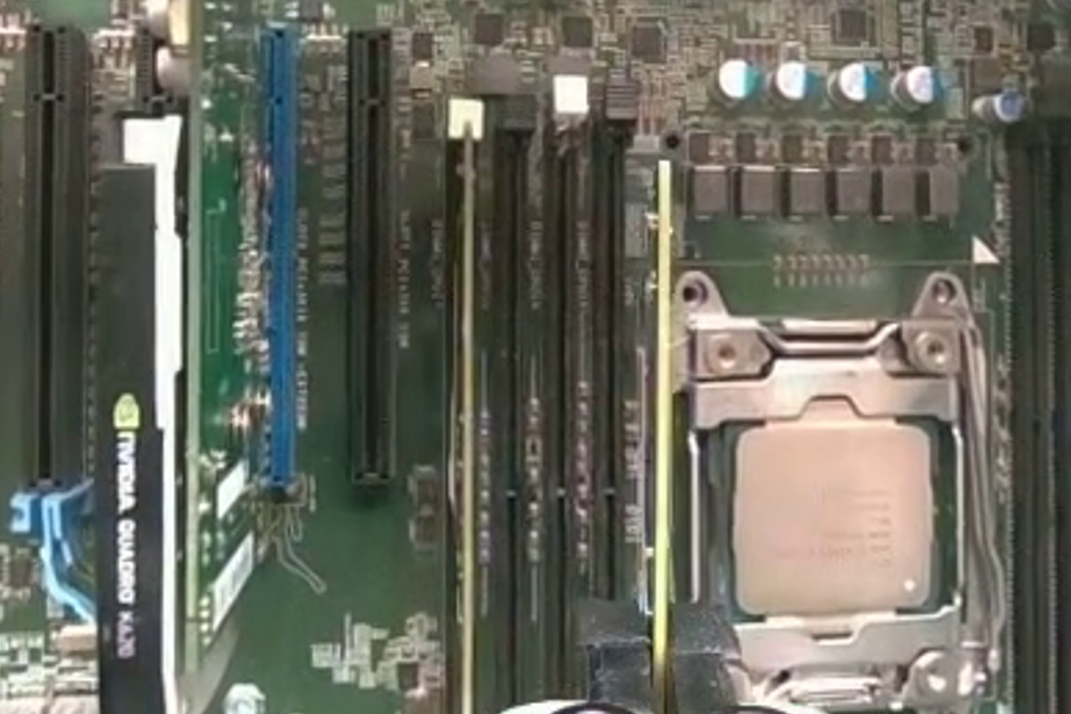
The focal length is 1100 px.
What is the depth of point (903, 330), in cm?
23.5
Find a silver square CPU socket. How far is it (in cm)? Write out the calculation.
Pixel: (831, 507)
Opposite edges: (734, 520), (934, 520)
Apparent span = 934 − 734 = 200 px
Real span ≈ 4.3 cm
Depth = focal length × real span / apparent span = 1100 × 4.3 / 200 = 23.6 cm
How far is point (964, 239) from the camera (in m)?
0.242
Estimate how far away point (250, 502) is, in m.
0.191
